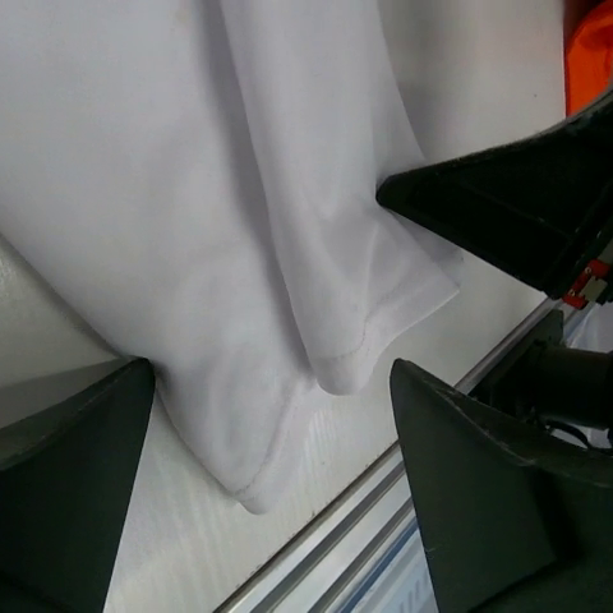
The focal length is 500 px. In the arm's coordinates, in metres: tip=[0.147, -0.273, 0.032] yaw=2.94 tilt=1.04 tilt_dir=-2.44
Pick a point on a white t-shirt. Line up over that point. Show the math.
White t-shirt: pixel (247, 422)
Where the gripper would land: (211, 362)
Offset right in the picture: about 0.016 m
Offset up in the picture: about -0.024 m
Picture right, in the arm's axes = (cos(yaw), sin(yaw)) = (cos(2.94), sin(2.94)) = (-0.980, 0.200)
Picture up, in the arm's axes = (-sin(yaw), cos(yaw)) = (-0.200, -0.980)
Move = offset right * picture right + offset up * picture up = 0.016 * (-0.980, 0.200) + (-0.024) * (-0.200, -0.980) = (-0.011, 0.027) m
Goal = tip + move = (0.147, -0.273) + (-0.011, 0.027) = (0.136, -0.246) m
Length of the move = sqrt((-0.011)^2 + 0.027^2) = 0.029 m
Lined up to begin with (within 0.02 m)? 0.029 >= 0.02, so no
